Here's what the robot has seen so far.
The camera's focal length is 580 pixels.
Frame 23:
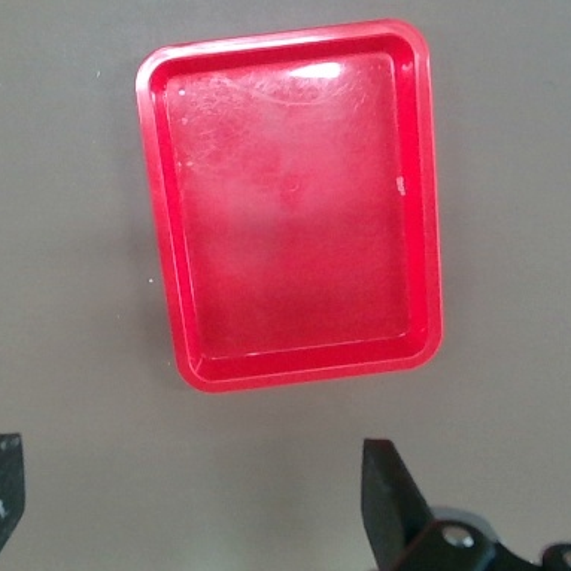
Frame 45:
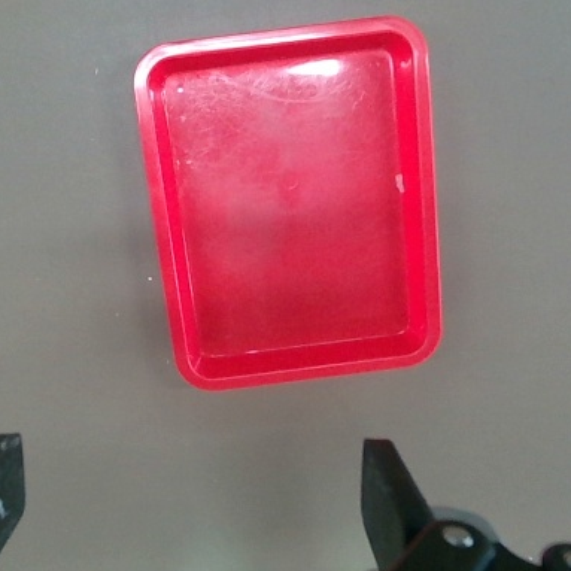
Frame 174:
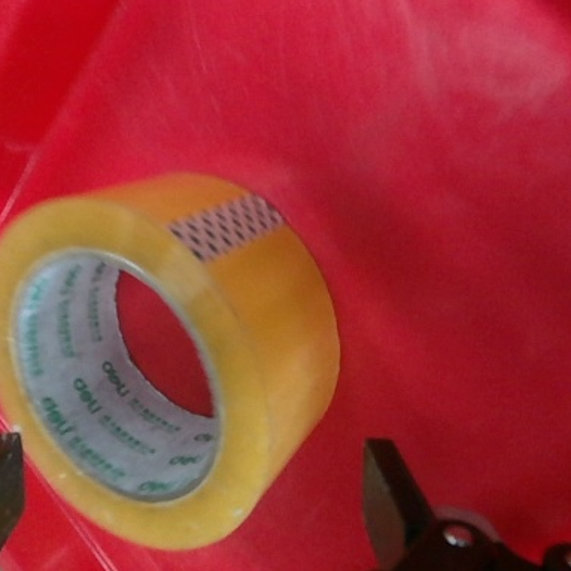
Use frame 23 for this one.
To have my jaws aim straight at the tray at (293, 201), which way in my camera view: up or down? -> up
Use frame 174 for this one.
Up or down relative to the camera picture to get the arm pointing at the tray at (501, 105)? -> up
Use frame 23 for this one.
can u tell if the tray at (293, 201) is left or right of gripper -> right
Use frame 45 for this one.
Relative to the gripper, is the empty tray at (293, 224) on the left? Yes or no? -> No.
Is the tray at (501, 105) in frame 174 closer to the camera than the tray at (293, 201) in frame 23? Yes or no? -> Yes.
